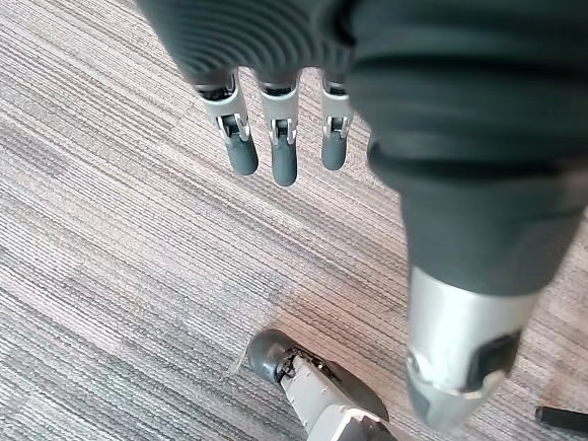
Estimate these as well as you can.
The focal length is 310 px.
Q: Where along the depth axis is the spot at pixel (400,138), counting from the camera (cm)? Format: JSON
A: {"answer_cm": 5.9}
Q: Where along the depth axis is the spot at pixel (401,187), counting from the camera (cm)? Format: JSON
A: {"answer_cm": 6.3}
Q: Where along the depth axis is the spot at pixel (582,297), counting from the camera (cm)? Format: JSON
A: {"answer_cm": 51.3}
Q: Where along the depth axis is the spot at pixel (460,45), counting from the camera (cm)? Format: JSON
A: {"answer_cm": 4.6}
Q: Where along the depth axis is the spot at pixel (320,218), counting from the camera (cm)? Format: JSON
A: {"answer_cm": 50.3}
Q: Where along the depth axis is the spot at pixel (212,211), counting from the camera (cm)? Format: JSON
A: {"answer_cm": 48.7}
